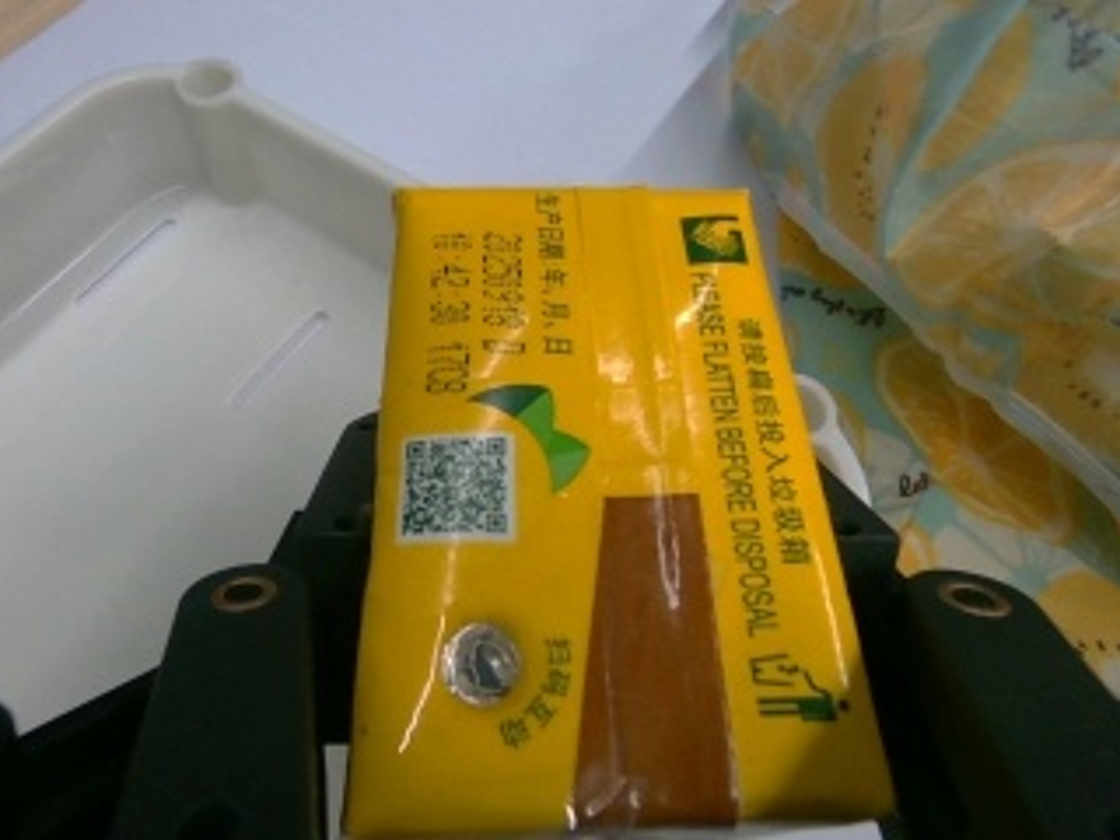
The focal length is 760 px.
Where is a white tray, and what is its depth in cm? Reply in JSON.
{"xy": [15, 351], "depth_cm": 19.7}
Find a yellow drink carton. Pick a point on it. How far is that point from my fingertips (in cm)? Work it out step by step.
Where the fingertips would meet: pixel (562, 463), depth ≈ 11.2 cm
Yellow drink carton: pixel (610, 509), depth ≈ 7.4 cm
Ahead = object depth − fingertip depth = 7.4 − 11.2 = -3.8 cm
Right of the fingertips ≈ 0.1 cm
Down from the fingertips ≈ 0.2 cm
Distance = √(ahead² + right² + down²) = √((-3.8)² + 0.1² + 0.2²) = 3.8 cm
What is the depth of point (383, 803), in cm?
6.2
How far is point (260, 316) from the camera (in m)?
0.204
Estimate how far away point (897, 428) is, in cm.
18.2
